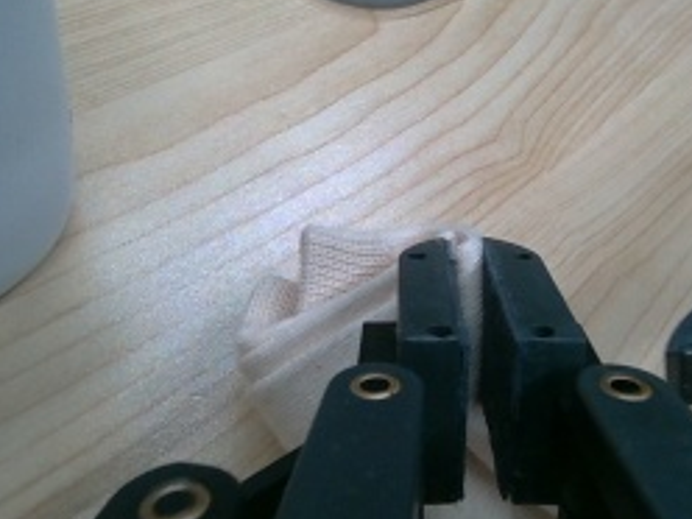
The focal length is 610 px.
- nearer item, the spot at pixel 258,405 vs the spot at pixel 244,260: the spot at pixel 258,405
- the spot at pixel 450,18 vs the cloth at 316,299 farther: the spot at pixel 450,18
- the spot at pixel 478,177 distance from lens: 175 millimeters
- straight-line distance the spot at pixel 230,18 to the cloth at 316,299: 114 millimeters
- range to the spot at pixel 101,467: 115 millimeters
